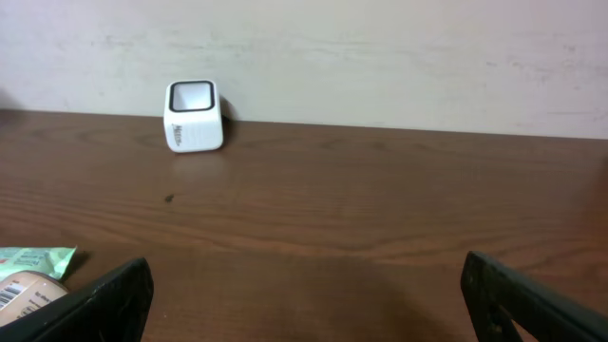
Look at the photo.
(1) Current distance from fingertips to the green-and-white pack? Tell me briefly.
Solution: approx 0.299 meters
